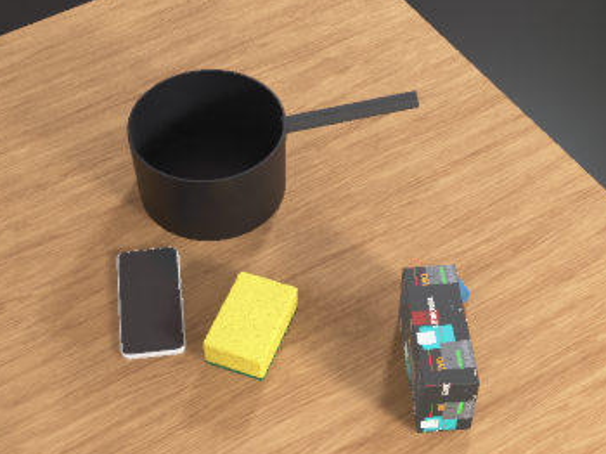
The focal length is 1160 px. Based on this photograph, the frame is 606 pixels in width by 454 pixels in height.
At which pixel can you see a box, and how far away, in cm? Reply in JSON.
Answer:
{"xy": [437, 349], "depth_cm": 126.0}

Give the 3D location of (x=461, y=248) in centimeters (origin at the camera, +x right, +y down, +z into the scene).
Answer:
(20.1, 2.7, 147.4)

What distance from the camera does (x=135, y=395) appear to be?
1.34 m

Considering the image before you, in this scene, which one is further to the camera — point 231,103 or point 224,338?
point 231,103

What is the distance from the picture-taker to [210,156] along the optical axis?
1575mm

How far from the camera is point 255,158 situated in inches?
61.90

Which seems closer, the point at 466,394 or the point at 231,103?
the point at 466,394

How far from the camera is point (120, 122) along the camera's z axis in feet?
5.33

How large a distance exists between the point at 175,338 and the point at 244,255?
154 millimetres

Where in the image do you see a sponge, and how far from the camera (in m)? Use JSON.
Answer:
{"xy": [250, 326], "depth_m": 1.350}

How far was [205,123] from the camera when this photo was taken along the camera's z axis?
1.59 m

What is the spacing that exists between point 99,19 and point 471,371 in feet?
2.81

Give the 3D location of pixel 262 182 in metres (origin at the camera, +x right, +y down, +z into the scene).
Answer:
(-0.050, -0.055, 1.440)

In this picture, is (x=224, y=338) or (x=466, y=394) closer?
(x=466, y=394)

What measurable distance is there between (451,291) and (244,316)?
242mm

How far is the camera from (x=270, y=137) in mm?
1557

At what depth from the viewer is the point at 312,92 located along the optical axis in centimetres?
166.0

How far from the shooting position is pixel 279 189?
149.8cm

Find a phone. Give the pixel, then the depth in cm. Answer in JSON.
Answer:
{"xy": [149, 304], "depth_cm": 141.2}

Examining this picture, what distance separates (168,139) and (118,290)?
9.99 inches

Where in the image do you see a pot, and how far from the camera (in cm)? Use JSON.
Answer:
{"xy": [222, 144], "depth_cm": 158.9}
